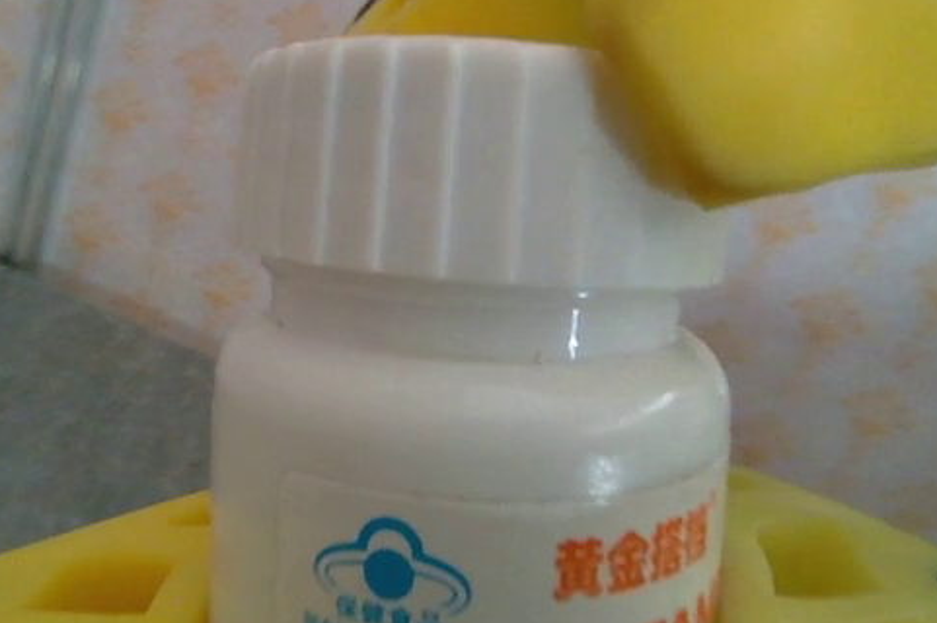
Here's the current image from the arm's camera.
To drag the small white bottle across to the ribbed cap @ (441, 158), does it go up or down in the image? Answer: up
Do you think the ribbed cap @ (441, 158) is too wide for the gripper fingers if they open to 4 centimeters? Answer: No.
